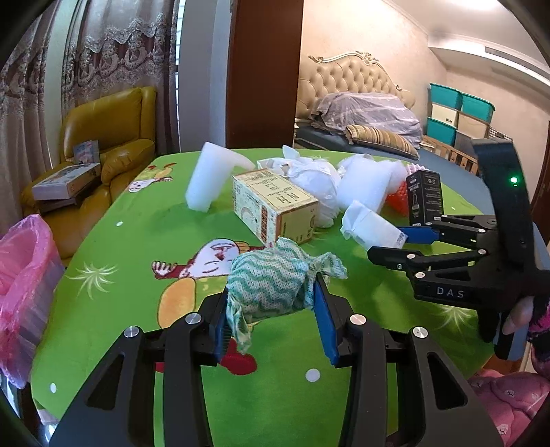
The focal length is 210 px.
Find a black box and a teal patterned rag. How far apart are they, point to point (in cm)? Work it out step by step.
Black box: pixel (425, 194), depth ≈ 22.4 cm
Teal patterned rag: pixel (268, 281), depth ≈ 9.7 cm
Offset across the image ≈ 20.7 cm
Depth offset = 22.4 - 9.7 = 12.7 cm
Distance = sqrt(offset across the image^2 + depth offset^2) = sqrt(20.7^2 + 12.7^2) = 24.3 cm
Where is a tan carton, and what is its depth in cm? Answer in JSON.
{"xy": [275, 208], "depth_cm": 19.0}
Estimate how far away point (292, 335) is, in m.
0.142
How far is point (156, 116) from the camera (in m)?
1.276
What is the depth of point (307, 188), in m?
0.242
